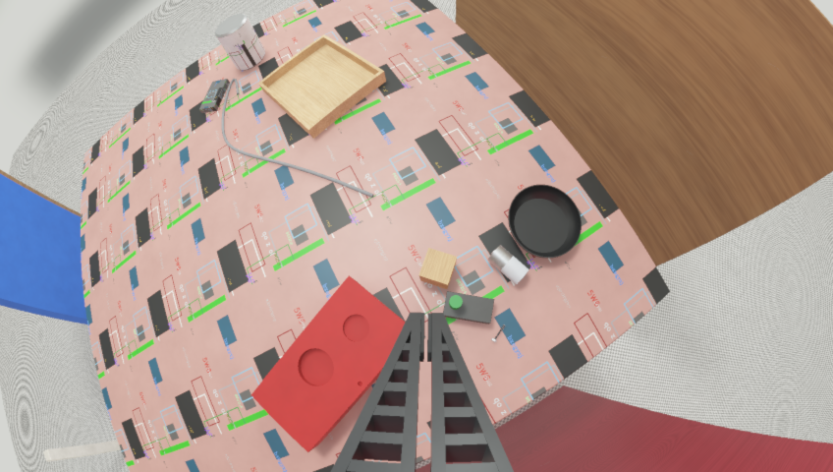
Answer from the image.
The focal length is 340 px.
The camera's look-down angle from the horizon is 72°.
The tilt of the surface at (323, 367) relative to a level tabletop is 0°.
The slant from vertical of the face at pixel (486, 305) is 90°.
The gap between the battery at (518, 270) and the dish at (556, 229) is 1.5cm.
